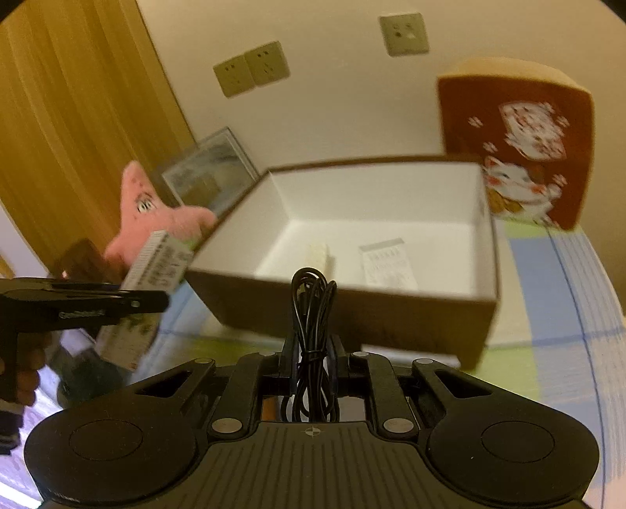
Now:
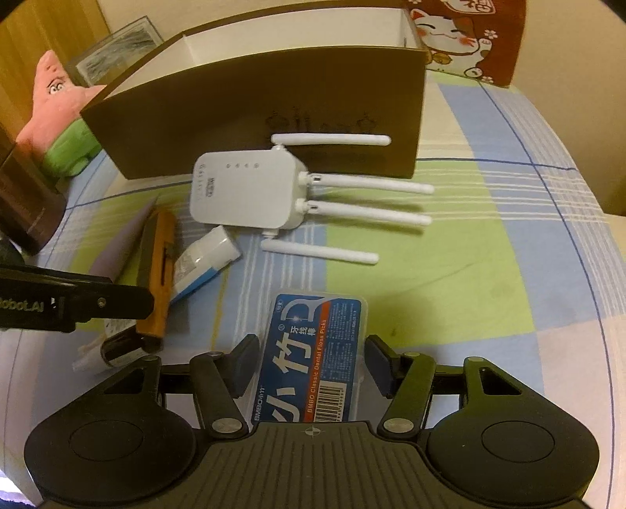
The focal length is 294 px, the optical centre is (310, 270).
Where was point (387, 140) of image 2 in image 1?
[457, 361]
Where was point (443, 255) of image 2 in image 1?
hidden
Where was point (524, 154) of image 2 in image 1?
[577, 323]
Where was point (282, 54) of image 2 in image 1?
[376, 291]
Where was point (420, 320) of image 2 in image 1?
hidden
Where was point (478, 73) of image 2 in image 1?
[547, 221]
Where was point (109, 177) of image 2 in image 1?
[203, 314]
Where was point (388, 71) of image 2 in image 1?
[465, 312]
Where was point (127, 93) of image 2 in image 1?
[228, 276]
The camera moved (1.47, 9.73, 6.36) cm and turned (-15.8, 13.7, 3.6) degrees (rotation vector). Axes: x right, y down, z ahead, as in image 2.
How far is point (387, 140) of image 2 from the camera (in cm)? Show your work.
In image 1: (457, 361)
Lens distortion: too large to triangulate
Depth ≈ 18.9 cm
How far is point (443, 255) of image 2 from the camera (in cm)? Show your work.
In image 1: hidden, so can't triangulate
Depth ≈ 19.6 cm
